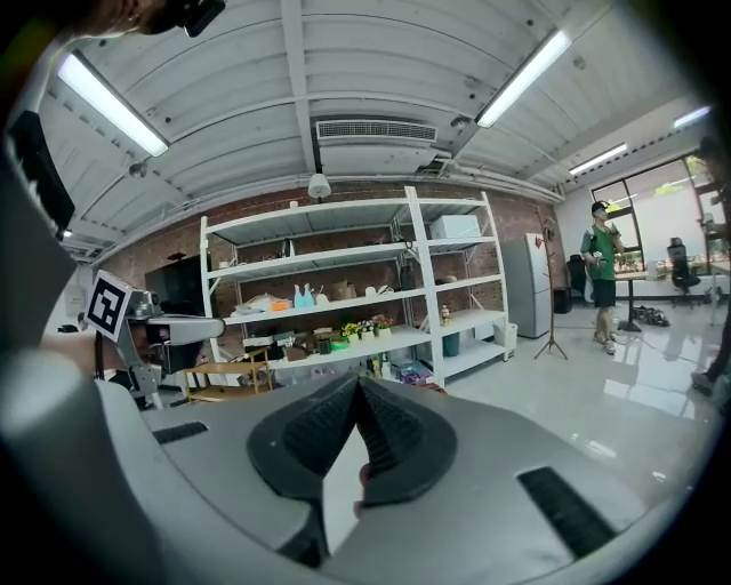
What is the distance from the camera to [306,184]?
6.234 feet

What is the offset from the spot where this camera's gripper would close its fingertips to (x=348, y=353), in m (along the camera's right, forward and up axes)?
(-0.094, 1.272, -0.456)

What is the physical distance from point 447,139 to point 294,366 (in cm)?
312.1

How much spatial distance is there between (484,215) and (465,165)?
86.1cm

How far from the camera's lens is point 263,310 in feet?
5.087

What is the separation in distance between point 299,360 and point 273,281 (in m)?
1.037

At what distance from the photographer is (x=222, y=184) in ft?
5.878

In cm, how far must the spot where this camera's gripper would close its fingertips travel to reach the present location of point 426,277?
147.8

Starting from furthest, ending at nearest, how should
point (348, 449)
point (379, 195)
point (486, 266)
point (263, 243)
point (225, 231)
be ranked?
point (486, 266), point (379, 195), point (263, 243), point (225, 231), point (348, 449)

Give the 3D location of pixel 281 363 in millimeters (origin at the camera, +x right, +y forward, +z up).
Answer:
(-659, 1296, -595)

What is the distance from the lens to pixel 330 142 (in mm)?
1394

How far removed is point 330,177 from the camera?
1.825m

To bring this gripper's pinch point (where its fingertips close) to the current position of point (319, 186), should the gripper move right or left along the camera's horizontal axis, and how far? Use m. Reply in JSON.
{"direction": "left", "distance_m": 0.368}

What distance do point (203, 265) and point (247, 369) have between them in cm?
99.4

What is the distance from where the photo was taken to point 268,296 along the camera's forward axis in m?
1.640

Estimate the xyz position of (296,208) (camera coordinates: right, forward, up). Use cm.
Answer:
(-54.1, 131.1, 69.9)

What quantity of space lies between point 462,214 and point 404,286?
53.10 inches

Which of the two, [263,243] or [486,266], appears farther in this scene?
[486,266]

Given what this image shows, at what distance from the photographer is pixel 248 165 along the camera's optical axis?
1.645 metres

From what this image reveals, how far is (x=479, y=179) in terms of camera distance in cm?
201.5

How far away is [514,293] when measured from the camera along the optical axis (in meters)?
2.116

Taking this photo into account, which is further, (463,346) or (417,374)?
(463,346)

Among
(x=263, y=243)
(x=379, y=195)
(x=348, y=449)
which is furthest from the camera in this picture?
(x=379, y=195)

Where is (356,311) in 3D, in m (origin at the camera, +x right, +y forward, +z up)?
(-0.051, 2.029, -0.229)

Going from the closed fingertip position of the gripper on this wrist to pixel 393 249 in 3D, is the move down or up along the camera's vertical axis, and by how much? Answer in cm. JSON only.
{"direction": "up", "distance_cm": 41.3}

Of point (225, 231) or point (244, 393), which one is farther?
point (225, 231)

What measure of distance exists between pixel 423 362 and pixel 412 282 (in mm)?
1069
